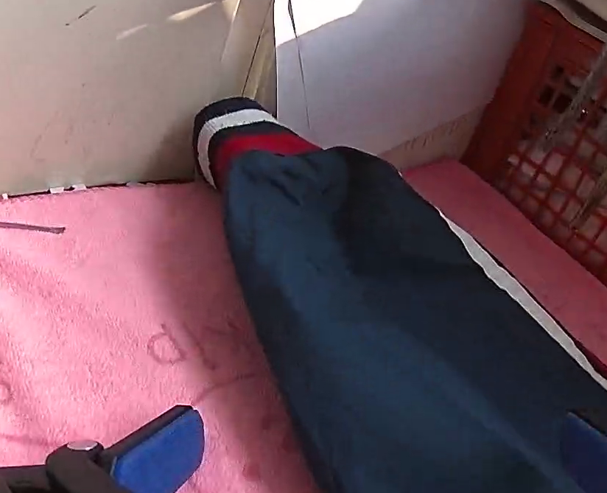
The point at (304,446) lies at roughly 15.2 cm from the camera.
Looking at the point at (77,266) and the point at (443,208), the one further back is the point at (443,208).
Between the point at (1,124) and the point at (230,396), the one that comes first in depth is the point at (230,396).
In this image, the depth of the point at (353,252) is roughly 21.0 cm.
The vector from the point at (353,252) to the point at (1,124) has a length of 15.9 cm.
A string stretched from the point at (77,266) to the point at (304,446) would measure 10.8 cm.
